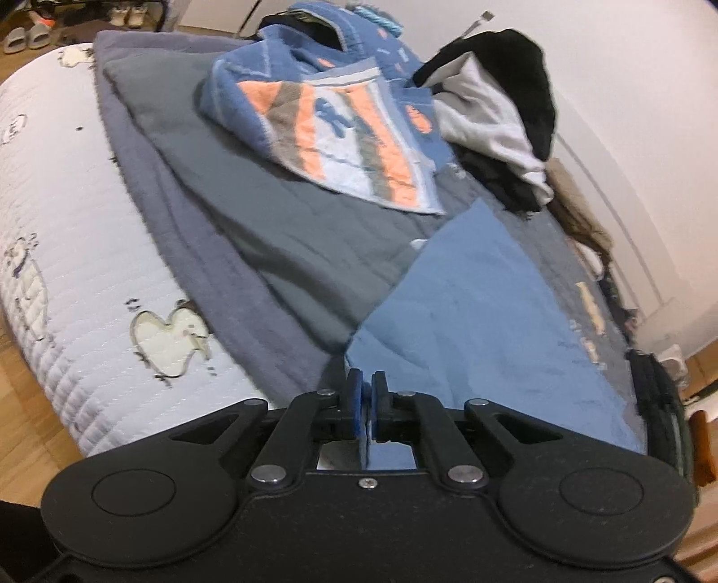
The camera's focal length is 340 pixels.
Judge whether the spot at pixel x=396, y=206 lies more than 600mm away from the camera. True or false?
False
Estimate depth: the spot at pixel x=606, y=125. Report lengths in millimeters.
About 1355mm
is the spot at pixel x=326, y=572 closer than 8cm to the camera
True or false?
True
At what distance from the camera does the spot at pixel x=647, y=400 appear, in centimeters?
About 80.7cm
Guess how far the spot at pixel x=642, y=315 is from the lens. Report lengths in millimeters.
About 1631mm
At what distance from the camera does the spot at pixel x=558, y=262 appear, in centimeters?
About 88.0cm
